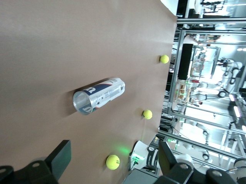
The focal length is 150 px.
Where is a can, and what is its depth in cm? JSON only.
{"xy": [99, 96], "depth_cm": 45.8}
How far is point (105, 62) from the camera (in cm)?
56.5
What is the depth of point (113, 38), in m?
0.58
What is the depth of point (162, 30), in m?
1.09
